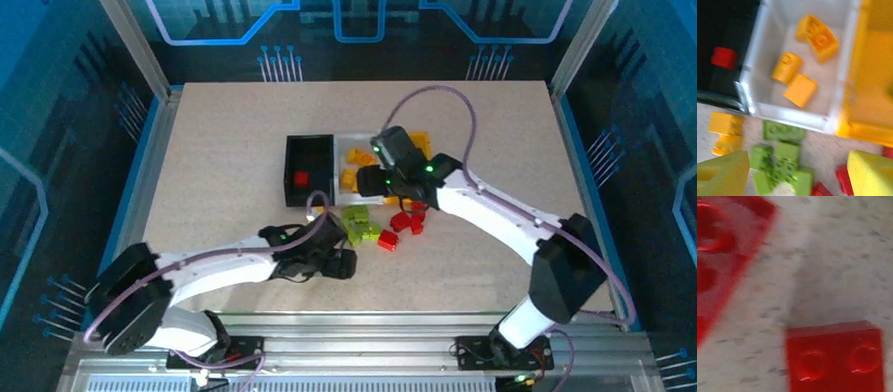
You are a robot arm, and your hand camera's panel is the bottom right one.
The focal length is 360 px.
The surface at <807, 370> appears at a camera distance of 10.7 cm.
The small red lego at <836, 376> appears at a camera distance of 10.8 cm.
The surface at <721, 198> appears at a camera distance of 10.7 cm.
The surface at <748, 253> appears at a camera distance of 10.8 cm.
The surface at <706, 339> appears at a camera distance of 12.9 cm.
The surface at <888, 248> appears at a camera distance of 13.0 cm.
